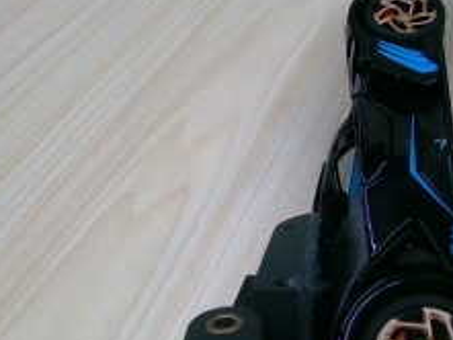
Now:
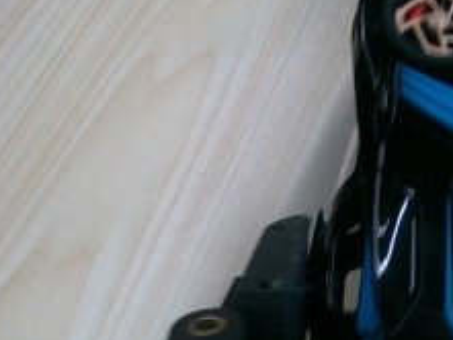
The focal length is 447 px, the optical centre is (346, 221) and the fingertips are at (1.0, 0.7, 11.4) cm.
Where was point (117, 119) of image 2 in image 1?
[92, 250]
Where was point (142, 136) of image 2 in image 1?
[113, 265]
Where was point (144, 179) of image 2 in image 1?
[110, 307]
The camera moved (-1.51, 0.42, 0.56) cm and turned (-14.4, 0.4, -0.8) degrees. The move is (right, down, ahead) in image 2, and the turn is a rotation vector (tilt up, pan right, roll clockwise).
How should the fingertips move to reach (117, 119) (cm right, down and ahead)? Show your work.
Match in image 1: (92, 250)
Lens distortion: small
With the camera's turn undone = (92, 250) rotated by (14.4, -0.4, 0.8) degrees = (84, 133)
Parallax in x = 84 - 117 = -33 px
Pixels from centre = 84 - 346 = -262 px
Depth = (focal length · move right - pixels from centre · move ahead) / parallax = (447 · (-1.51) - (-262) · 0.56) / (-33) = (-674.97 - (-146.72)) / (-33) = -528.25 / (-33) = 16.0 cm
Right of the camera = (x - centre x) · depth / focal length = (117 - 346) · 16.0 / 447 = -8.2 cm
Down from the camera = (y - centre y) · depth / focal length = (119 - 221) · 16.0 / 447 = -3.7 cm
From the fingertips = (right, down, depth) - fingertips = (-8.2, -3.7, 16.0) - (1.0, 0.7, 11.4) = (-9.2, -4.4, 4.6) cm
Would closing now pinch that exact spot? no
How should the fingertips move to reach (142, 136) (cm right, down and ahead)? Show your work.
Match in image 1: (113, 265)
Lens distortion: small
With the camera's turn undone = (113, 265) rotated by (14.4, -0.4, 0.8) degrees = (107, 149)
Parallax in x = 107 - 142 = -35 px
Pixels from centre = 107 - 346 = -239 px
Depth = (focal length · move right - pixels from centre · move ahead) / parallax = (447 · (-1.51) - (-239) · 0.56) / (-35) = (-674.97 - (-133.84)) / (-35) = -541.13 / (-35) = 15.5 cm
Right of the camera = (x - centre x) · depth / focal length = (142 - 346) · 15.5 / 447 = -7.1 cm
Down from the camera = (y - centre y) · depth / focal length = (136 - 221) · 15.5 / 447 = -2.9 cm
From the fingertips = (right, down, depth) - fingertips = (-7.1, -2.9, 15.5) - (1.0, 0.7, 11.4) = (-8.1, -3.6, 4.1) cm
Would closing now pinch that exact spot? no
